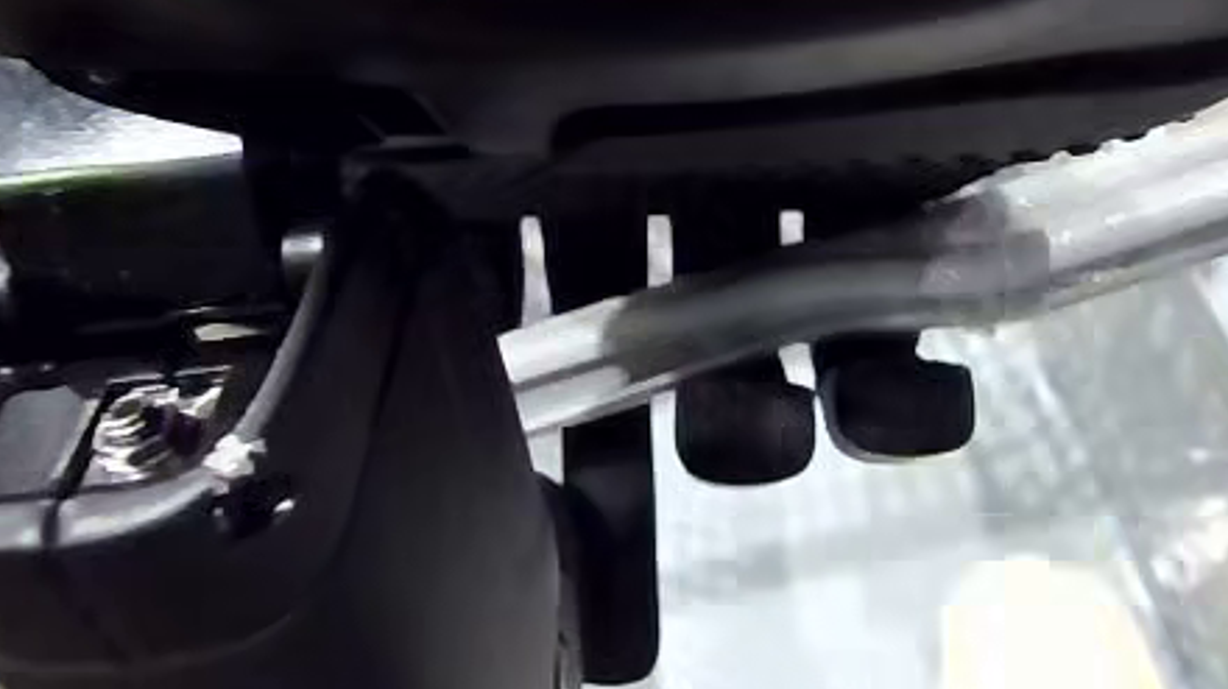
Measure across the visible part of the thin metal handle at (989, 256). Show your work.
Actual size ≈ 1.6 cm
Edges: (970, 190), (1008, 318)
Size in pixels = √((1008 - 970)² + (318 - 190)²) = 134 px
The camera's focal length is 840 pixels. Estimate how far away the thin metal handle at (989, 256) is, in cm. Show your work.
Depth = focal length × actual size / size in pixels = 840 × 1.6 / 134 = 10.0 cm
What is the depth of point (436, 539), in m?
0.063
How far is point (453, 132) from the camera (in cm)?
5.8
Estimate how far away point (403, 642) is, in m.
0.059
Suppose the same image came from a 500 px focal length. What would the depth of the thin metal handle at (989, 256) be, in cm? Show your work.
Depth = focal length × actual size / size in pixels = 500 × 1.6 / 134 = 6.0 cm
